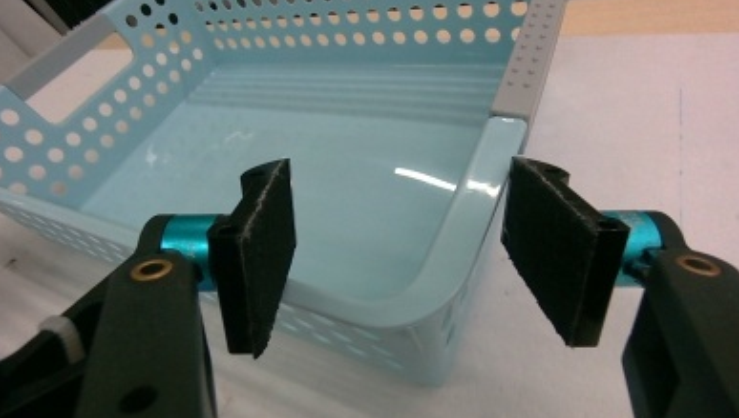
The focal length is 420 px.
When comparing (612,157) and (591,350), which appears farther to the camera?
(612,157)

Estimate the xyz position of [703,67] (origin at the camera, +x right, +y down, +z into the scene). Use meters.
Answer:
(0.172, -0.073, 0.214)

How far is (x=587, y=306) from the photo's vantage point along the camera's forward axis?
7.7 centimetres

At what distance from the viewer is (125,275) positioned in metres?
0.068

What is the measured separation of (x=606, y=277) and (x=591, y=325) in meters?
0.011

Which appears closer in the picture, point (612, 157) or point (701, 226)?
point (701, 226)

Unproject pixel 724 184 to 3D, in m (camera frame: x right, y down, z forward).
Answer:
(0.147, -0.010, 0.172)

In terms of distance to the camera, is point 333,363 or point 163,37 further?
point 163,37

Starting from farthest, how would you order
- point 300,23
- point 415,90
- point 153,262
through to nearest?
point 300,23 → point 415,90 → point 153,262

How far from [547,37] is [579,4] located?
0.191 metres

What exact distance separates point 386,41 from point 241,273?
0.238m

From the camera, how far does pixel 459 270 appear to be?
3.62 inches

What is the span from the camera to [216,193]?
10.07 inches

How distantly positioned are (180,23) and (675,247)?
1.151 feet

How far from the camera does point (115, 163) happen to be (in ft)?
0.963

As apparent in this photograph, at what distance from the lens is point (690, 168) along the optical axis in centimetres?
18.0

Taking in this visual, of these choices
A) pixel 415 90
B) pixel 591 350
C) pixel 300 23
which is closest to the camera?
pixel 591 350

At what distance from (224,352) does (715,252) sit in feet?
0.670

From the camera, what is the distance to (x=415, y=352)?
11.2 centimetres

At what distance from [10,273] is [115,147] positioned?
0.104m

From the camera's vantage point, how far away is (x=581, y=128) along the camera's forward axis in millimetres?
211

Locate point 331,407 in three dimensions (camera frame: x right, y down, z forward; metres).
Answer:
(-0.015, 0.077, 0.159)

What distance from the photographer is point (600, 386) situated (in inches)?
5.49
